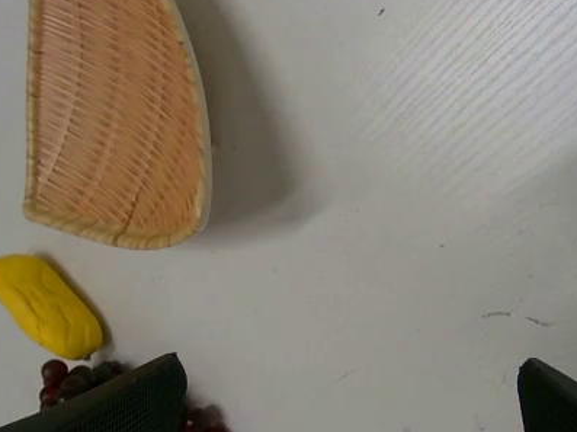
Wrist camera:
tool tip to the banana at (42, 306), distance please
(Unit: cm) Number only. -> 42
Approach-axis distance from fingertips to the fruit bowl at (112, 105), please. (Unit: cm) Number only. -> 26
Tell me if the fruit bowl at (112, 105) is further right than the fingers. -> nope
